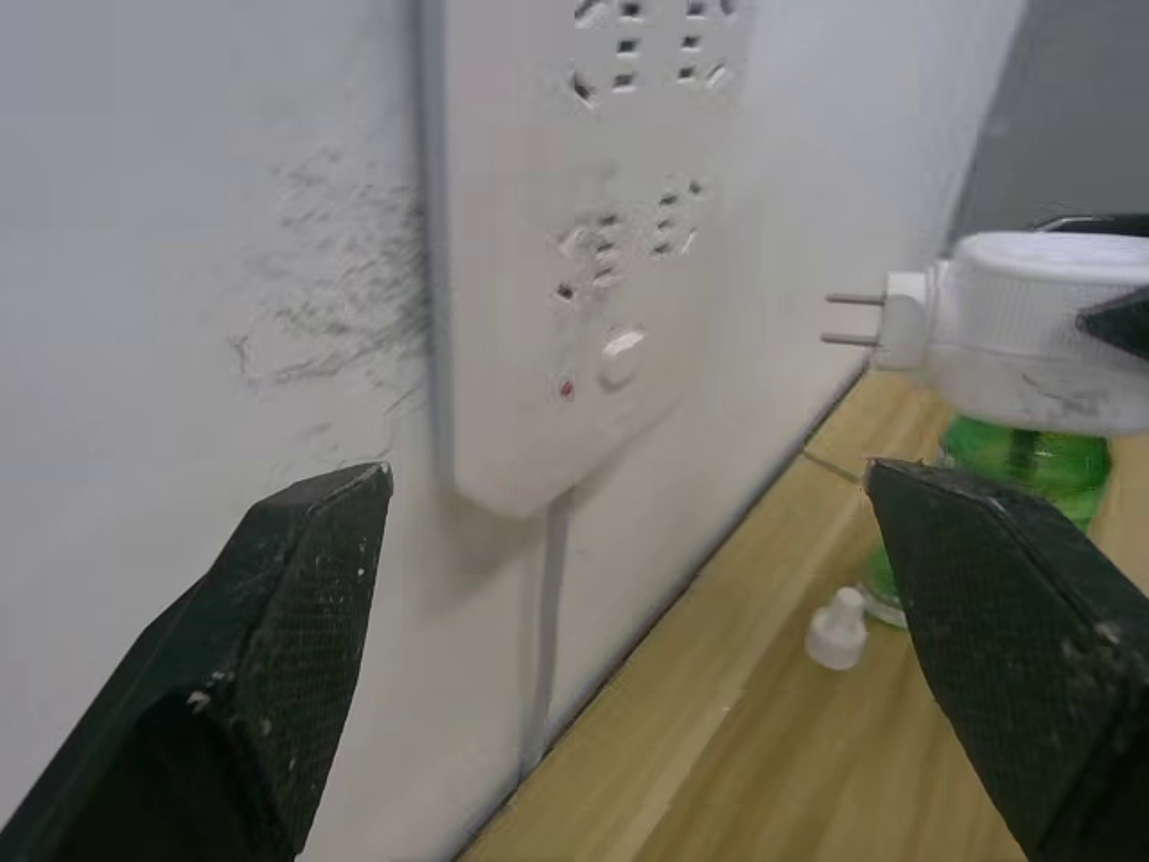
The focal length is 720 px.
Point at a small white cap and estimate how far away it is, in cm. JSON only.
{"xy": [835, 638], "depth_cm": 35.1}
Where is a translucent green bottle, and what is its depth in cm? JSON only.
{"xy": [1063, 467], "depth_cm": 22.4}
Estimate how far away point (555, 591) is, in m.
0.274
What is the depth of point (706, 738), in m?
0.325
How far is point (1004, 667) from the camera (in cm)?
7.1
